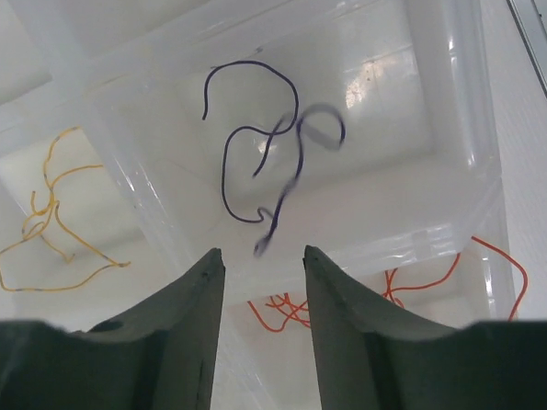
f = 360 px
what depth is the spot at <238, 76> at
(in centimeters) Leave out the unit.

22.4

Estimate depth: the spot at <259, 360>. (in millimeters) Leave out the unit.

334

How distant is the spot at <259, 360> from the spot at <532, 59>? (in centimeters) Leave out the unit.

31.2

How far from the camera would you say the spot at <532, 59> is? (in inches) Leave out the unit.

8.6

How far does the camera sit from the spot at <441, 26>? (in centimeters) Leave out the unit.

17.4

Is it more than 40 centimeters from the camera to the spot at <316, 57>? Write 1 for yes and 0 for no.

0

